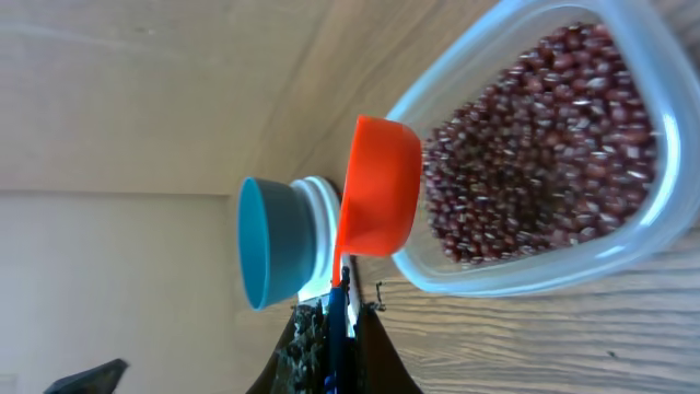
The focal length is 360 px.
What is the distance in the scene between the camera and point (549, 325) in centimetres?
21.1

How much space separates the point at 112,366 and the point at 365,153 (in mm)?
482

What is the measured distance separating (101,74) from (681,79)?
686 mm

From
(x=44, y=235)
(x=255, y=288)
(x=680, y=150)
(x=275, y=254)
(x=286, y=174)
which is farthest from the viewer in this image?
(x=44, y=235)

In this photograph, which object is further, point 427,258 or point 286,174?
point 286,174

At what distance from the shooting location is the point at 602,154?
14.3 cm

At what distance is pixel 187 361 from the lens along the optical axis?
1.06 m

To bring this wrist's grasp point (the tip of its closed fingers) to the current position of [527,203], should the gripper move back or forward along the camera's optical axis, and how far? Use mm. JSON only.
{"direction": "forward", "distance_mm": 83}

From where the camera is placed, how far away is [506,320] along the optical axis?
9.33 inches

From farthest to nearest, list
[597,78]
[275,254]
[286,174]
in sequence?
[286,174]
[275,254]
[597,78]

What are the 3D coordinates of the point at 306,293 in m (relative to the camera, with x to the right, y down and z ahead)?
(-0.057, 0.138, 0.501)

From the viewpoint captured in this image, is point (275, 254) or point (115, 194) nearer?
point (275, 254)

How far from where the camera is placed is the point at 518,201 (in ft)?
0.60

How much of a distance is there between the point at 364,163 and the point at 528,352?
0.18m

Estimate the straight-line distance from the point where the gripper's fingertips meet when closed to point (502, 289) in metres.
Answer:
0.10

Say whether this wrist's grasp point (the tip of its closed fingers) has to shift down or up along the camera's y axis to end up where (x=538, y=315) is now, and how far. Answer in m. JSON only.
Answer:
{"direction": "down", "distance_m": 0.039}

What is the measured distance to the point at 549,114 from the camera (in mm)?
160

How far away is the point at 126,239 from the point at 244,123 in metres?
0.62

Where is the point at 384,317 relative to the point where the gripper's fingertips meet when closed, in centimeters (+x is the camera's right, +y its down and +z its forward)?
(3.9, 9.2, 27.3)

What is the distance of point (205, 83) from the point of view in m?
0.61

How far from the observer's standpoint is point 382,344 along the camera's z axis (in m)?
0.07

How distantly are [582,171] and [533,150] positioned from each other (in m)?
0.03

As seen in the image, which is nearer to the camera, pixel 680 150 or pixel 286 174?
pixel 680 150

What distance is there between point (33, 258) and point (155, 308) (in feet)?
1.12

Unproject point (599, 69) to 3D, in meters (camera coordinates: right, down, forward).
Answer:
(0.102, -0.051, 0.142)

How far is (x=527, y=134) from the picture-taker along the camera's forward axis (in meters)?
0.17

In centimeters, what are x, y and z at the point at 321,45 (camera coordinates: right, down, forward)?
(-3.7, -21.5, 50.8)
